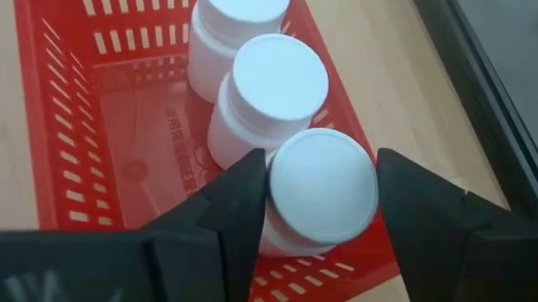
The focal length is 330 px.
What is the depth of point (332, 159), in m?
0.10
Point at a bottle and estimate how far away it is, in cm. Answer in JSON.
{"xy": [273, 87], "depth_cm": 11.7}
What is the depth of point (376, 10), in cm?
25.3
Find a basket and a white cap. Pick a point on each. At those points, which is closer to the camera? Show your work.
Basket: pixel (118, 113), depth ≈ 16.6 cm
White cap: pixel (324, 182), depth ≈ 9.7 cm
Comparison: 9.7 < 16.6
Answer: white cap
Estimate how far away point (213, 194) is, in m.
0.07
